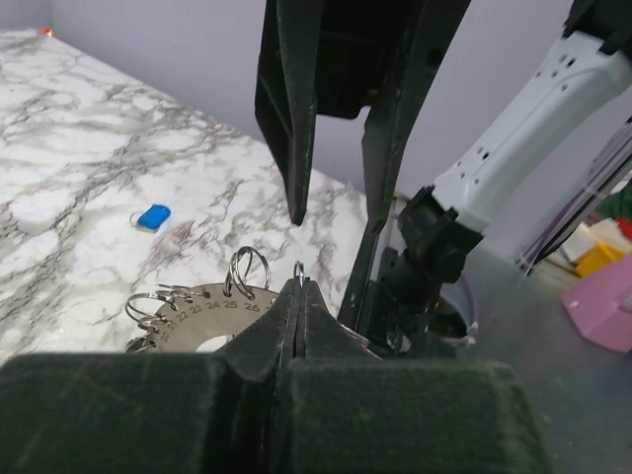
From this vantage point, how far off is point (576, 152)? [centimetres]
Approx. 64 centimetres.
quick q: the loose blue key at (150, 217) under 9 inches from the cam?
No.
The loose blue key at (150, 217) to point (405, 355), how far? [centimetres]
Approx. 33 centimetres.
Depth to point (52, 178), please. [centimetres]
Approx. 43 centimetres.
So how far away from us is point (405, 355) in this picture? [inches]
Approx. 17 inches.
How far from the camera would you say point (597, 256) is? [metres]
Approx. 0.80 metres.
